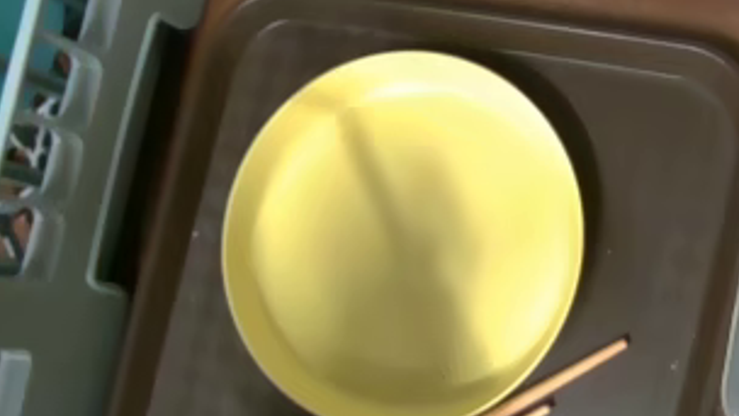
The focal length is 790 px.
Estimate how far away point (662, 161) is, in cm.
37.2
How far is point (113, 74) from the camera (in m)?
0.402
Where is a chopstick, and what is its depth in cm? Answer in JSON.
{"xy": [521, 402], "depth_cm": 37.9}
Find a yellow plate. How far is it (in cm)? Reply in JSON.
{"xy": [402, 237], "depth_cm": 40.2}
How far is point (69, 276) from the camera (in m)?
0.402
